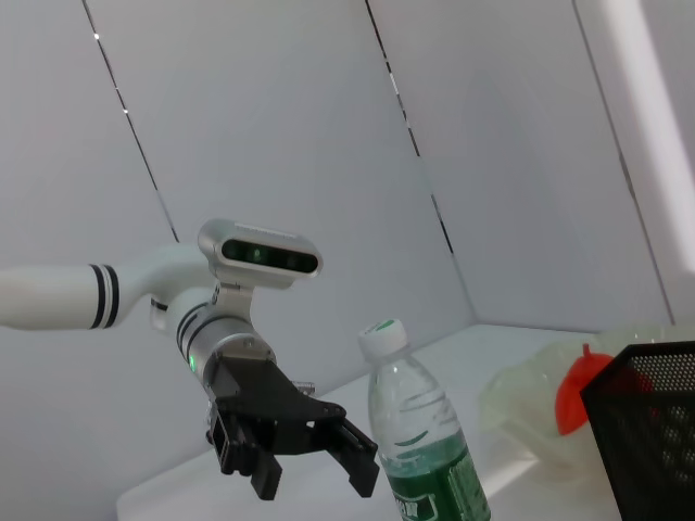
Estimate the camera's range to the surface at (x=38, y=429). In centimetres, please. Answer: 86.6 cm.
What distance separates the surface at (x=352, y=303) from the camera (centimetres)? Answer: 103.6 cm.
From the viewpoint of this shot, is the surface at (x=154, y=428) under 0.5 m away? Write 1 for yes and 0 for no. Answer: 0
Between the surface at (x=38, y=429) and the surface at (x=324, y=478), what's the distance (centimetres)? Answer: 41.5 cm.
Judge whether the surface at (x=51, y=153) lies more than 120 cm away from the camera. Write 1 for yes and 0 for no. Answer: 0
